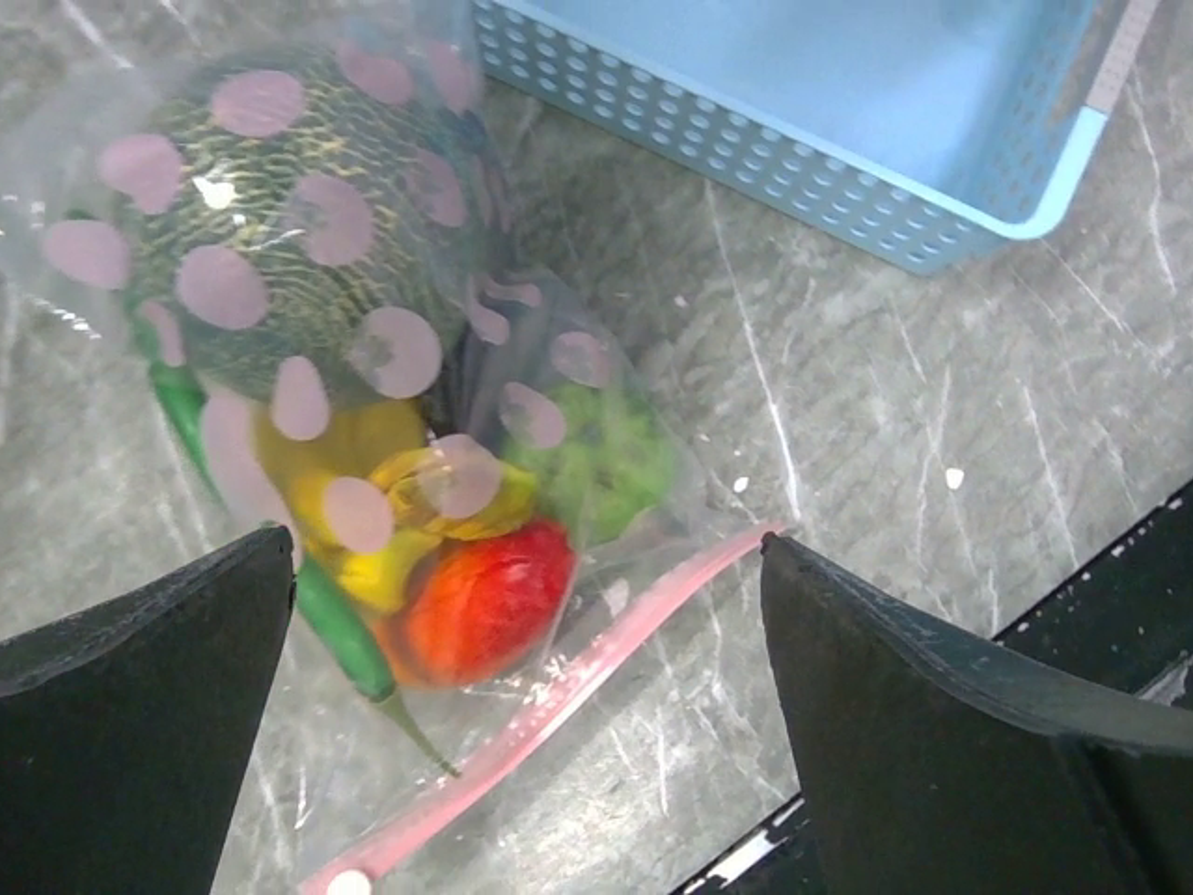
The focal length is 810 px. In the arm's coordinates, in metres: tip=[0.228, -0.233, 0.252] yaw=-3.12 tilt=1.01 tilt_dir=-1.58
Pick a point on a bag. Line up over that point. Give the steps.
Bag: pixel (243, 206)
Going straight down, the gripper lands at: (521, 549)
Offset right in the picture ≈ -0.079 m
Offset up in the picture ≈ 0.093 m
Picture right, in the arm's axes = (cos(yaw), sin(yaw)) = (cos(-3.12), sin(-3.12)) = (-1.000, -0.022)
Picture up, in the arm's axes = (-sin(yaw), cos(yaw)) = (0.022, -1.000)
Move = offset right * picture right + offset up * picture up = -0.079 * (-1.000, -0.022) + 0.093 * (0.022, -1.000) = (0.081, -0.091) m
New position = tip + move = (0.228, -0.233) + (0.081, -0.091) = (0.309, -0.324) m
Distance to move = sqrt(0.081^2 + (-0.091)^2) = 0.122 m
Lined up to begin with (within 0.02 m)? 0.122 >= 0.02, so no
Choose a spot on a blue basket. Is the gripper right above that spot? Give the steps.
Blue basket: pixel (897, 116)
Going straight down, the gripper lands at: (521, 549)
Offset right in the picture ≈ 0.188 m
Offset up in the picture ≈ 0.221 m
Picture right, in the arm's axes = (cos(yaw), sin(yaw)) = (cos(-3.12), sin(-3.12)) = (-1.000, -0.022)
Picture up, in the arm's axes = (-sin(yaw), cos(yaw)) = (0.022, -1.000)
Move = offset right * picture right + offset up * picture up = 0.188 * (-1.000, -0.022) + 0.221 * (0.022, -1.000) = (-0.183, -0.225) m
New position = tip + move = (0.228, -0.233) + (-0.183, -0.225) = (0.045, -0.458) m
Distance to move = sqrt((-0.183)^2 + (-0.225)^2) = 0.290 m
Lined up (within 0.02 m)? 0.290 >= 0.02, so no
